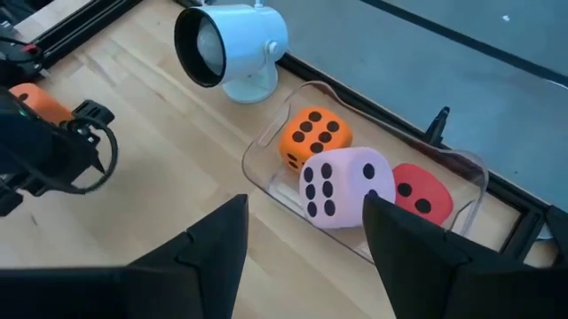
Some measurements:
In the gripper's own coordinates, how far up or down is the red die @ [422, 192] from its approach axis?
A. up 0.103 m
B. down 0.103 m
B

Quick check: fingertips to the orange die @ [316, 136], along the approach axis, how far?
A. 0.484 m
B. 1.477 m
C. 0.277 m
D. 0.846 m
C

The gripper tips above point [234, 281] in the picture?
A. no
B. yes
B

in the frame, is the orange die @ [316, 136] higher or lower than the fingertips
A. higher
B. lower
A

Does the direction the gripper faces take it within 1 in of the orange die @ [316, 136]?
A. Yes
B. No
B

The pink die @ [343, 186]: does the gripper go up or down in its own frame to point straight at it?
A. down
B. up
A

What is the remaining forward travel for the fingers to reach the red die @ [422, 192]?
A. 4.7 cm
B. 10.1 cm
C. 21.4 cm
C

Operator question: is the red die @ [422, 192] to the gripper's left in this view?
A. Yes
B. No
B

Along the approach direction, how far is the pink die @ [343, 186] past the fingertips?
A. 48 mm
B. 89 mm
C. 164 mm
C

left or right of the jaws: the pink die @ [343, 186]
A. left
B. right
B

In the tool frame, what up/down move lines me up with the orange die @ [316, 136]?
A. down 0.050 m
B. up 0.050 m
A

